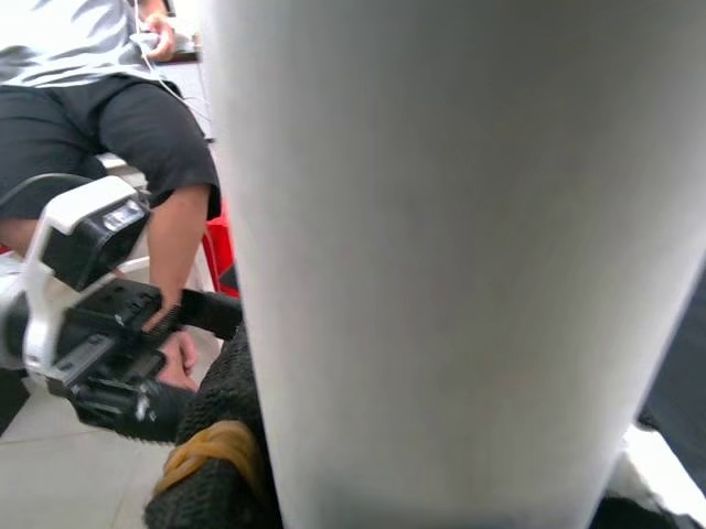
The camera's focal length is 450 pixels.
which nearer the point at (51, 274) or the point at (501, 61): point at (501, 61)
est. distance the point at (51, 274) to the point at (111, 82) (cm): 85.9
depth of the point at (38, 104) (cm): 84.1
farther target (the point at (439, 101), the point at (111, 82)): point at (111, 82)
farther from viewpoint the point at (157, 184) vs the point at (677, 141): point at (157, 184)
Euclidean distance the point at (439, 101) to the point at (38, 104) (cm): 105.2
